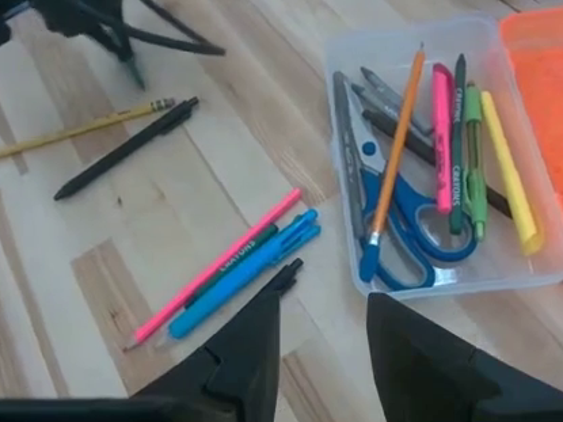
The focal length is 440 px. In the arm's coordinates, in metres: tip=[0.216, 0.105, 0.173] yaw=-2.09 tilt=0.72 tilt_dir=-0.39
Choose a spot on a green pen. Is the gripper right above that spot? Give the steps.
Green pen: at (475, 177)
Spot straight below the gripper: (330, 364)
Error right in the image ≈ 0.103 m
Error up in the image ≈ 0.122 m
Image right, in the arm's axes = (cos(yaw), sin(yaw)) = (cos(-2.09), sin(-2.09)) = (-0.496, -0.868)
Image up, in the arm's axes = (-sin(yaw), cos(yaw)) = (0.868, -0.496)
Move = error right × image right + error up × image up = 0.103 × (-0.496, -0.868) + 0.122 × (0.868, -0.496) = (0.055, -0.150) m
Target = tip + move = (0.216, 0.105) + (0.055, -0.150) = (0.271, -0.045) m
Distance to move = √(0.055² + (-0.150)²) = 0.160 m
Lined up (within 0.02 m)? 0.160 ≥ 0.02, so no
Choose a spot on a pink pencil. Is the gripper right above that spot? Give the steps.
Pink pencil: at (147, 330)
Spot straight below the gripper: (330, 364)
Error right in the image ≈ -0.127 m
Error up in the image ≈ 0.023 m
Image right, in the arm's axes = (cos(yaw), sin(yaw)) = (cos(-2.09), sin(-2.09)) = (-0.496, -0.868)
Image up, in the arm's axes = (-sin(yaw), cos(yaw)) = (0.868, -0.496)
Move = error right × image right + error up × image up = -0.127 × (-0.496, -0.868) + 0.023 × (0.868, -0.496) = (0.083, 0.099) m
Target = tip + move = (0.216, 0.105) + (0.083, 0.099) = (0.299, 0.204) m
Distance to move = √(0.083² + 0.099²) = 0.129 m
Lined up (within 0.02 m)? 0.129 ≥ 0.02, so no
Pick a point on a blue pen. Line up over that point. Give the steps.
Blue pen: at (303, 229)
Spot straight below the gripper: (330, 364)
Error right in the image ≈ -0.016 m
Error up in the image ≈ 0.093 m
Image right, in the arm's axes = (cos(yaw), sin(yaw)) = (cos(-2.09), sin(-2.09)) = (-0.496, -0.868)
Image up, in the arm's axes = (-sin(yaw), cos(yaw)) = (0.868, -0.496)
Move = error right × image right + error up × image up = -0.016 × (-0.496, -0.868) + 0.093 × (0.868, -0.496) = (0.089, -0.032) m
Target = tip + move = (0.216, 0.105) + (0.089, -0.032) = (0.305, 0.073) m
Distance to move = √(0.089² + (-0.032)²) = 0.095 m
Lined up before the move (within 0.02 m)? 0.095 ≥ 0.02, so no
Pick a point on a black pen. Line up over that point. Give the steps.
Black pen: at (179, 114)
Spot straight below the gripper: (330, 364)
Error right in the image ≈ -0.121 m
Error up in the image ≈ 0.204 m
Image right, in the arm's axes = (cos(yaw), sin(yaw)) = (cos(-2.09), sin(-2.09)) = (-0.496, -0.868)
Image up, in the arm's axes = (-sin(yaw), cos(yaw)) = (0.868, -0.496)
Move = error right × image right + error up × image up = -0.121 × (-0.496, -0.868) + 0.204 × (0.868, -0.496) = (0.237, 0.004) m
Target = tip + move = (0.216, 0.105) + (0.237, 0.004) = (0.453, 0.109) m
Distance to move = √(0.237² + 0.004²) = 0.237 m
Lined up before the move (within 0.02 m)? 0.237 ≥ 0.02, so no
